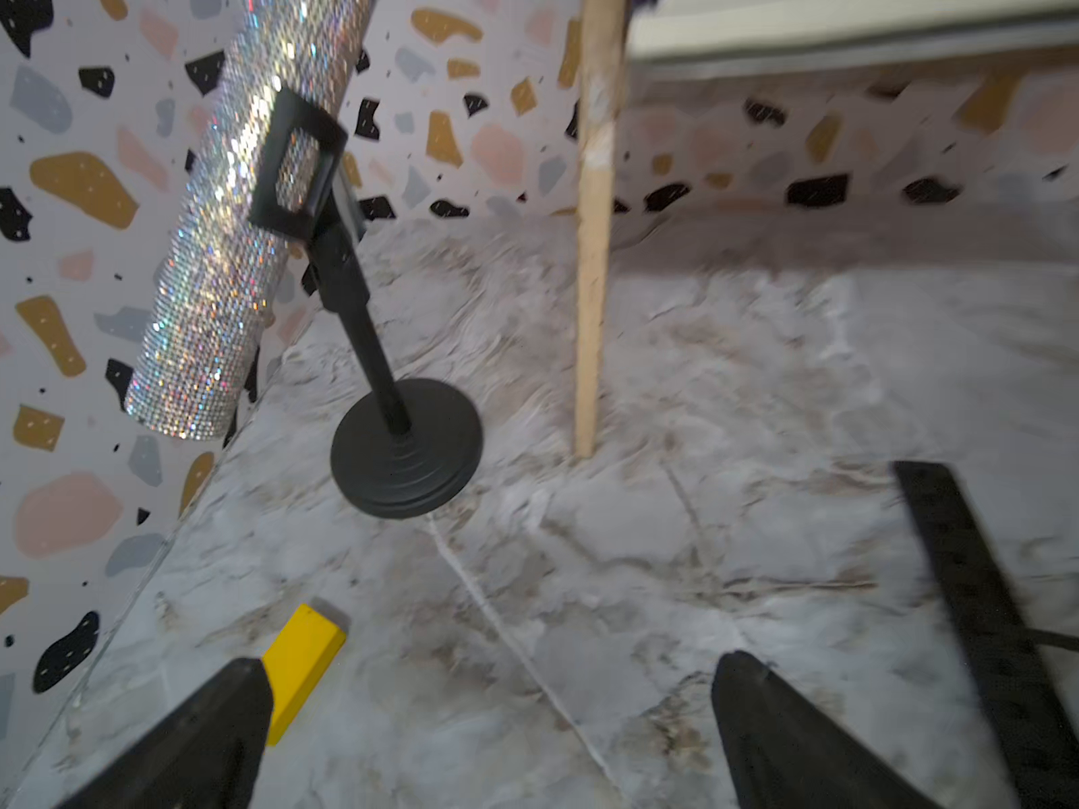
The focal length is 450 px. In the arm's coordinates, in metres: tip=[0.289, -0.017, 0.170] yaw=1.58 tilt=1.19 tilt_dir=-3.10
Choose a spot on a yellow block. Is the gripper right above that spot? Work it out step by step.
Yellow block: pixel (311, 638)
Going straight down, the gripper lands at: (526, 775)
Offset right in the picture: about -0.118 m
Offset up in the picture: about 0.059 m
Picture right, in the arm's axes = (cos(yaw), sin(yaw)) = (cos(1.58), sin(1.58)) = (-0.009, 1.000)
Picture up, in the arm's axes = (-sin(yaw), cos(yaw)) = (-1.000, -0.009)
Move = offset right * picture right + offset up * picture up = -0.118 * (-0.009, 1.000) + 0.059 * (-1.000, -0.009) = (-0.058, -0.119) m
New position = tip + move = (0.289, -0.017) + (-0.058, -0.119) = (0.231, -0.136) m
Distance to move = sqrt((-0.058)^2 + (-0.119)^2) = 0.132 m
Lined up (within 0.02 m)? 0.132 >= 0.02, so no
